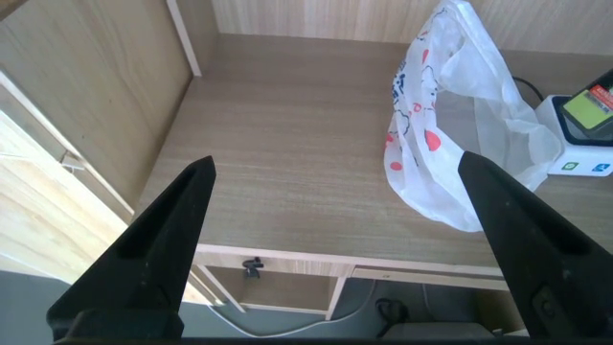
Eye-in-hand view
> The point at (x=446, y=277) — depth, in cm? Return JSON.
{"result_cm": 51.2}
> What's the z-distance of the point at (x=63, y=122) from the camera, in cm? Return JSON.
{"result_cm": 33.3}
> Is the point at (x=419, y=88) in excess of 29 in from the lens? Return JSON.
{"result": false}
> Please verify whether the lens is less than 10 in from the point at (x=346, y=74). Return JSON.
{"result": false}
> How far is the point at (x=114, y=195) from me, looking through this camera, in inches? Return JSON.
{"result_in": 17.0}
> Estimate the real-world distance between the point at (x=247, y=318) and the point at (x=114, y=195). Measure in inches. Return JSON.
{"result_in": 28.3}
